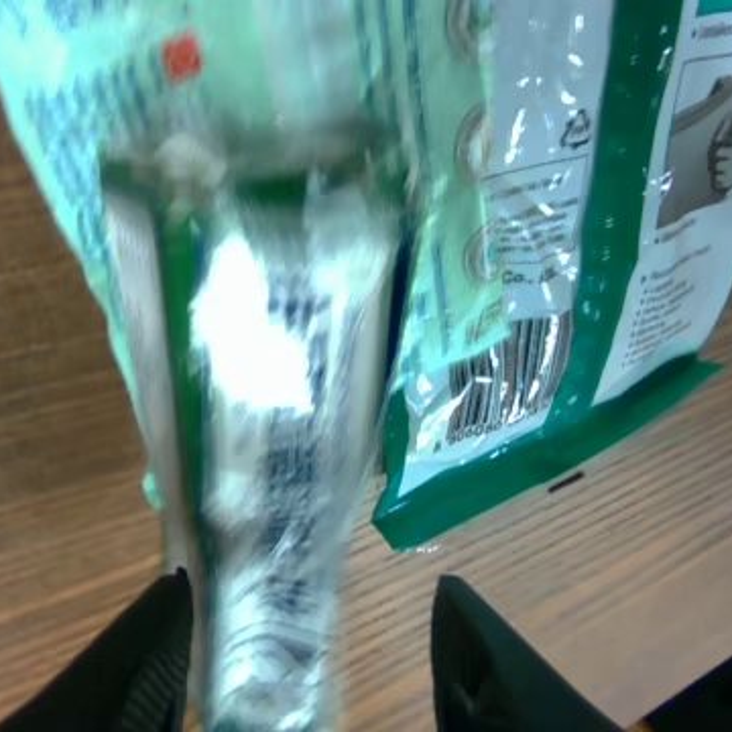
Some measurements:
Sideways, where's the teal packet at pixel (645, 88) compared to the fingertips, in mm? A rough figure will do.

Right by 77 millimeters

From the wrist camera's point of view, how high or low is the teal packet at pixel (645, 88) relative to the gripper's aim, in mm? A rough figure will do.

Up by 66 millimeters

